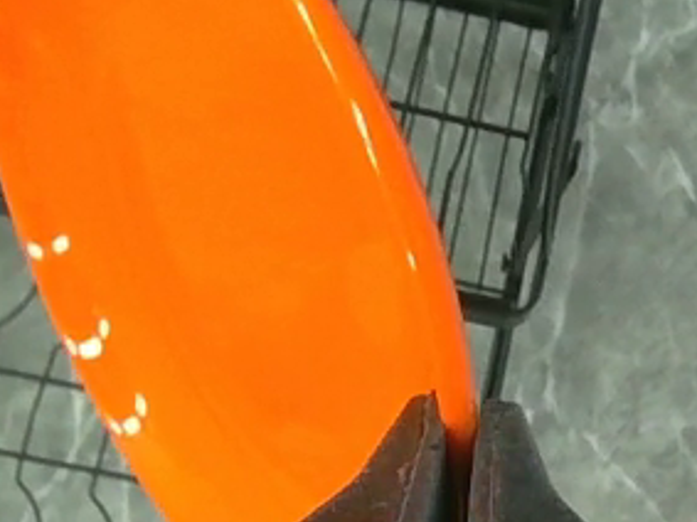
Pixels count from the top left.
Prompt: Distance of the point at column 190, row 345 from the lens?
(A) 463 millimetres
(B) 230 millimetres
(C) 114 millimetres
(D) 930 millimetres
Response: B

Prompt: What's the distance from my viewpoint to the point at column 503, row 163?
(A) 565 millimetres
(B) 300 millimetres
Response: A

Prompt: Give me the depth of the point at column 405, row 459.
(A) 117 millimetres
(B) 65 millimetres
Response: A

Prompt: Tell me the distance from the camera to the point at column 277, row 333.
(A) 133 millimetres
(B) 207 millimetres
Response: B

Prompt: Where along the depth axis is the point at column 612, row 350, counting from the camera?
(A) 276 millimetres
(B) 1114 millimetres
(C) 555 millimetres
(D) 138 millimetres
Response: C

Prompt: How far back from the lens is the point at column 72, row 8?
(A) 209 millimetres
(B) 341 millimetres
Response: A

